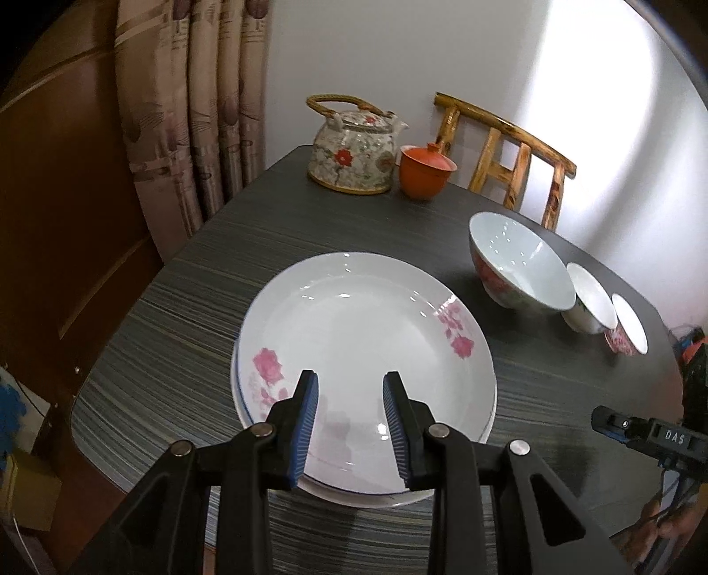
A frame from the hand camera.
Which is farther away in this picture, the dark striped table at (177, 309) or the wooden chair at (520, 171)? Farther: the wooden chair
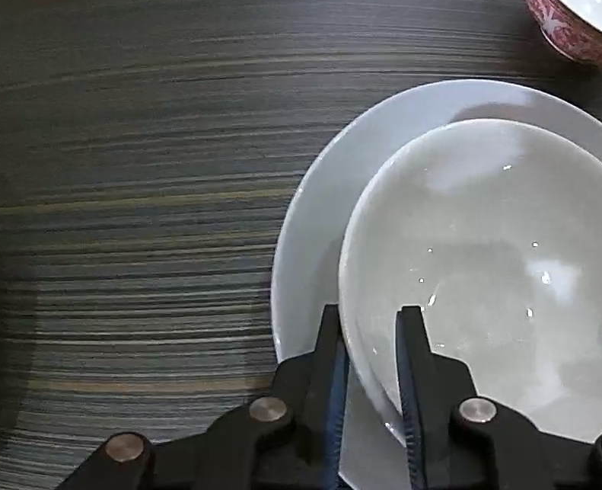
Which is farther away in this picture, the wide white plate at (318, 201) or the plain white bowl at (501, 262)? Farther: the plain white bowl
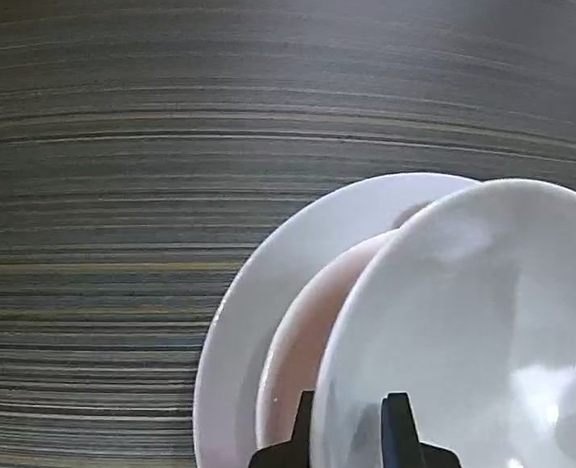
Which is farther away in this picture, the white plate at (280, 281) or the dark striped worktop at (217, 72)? Farther: the dark striped worktop
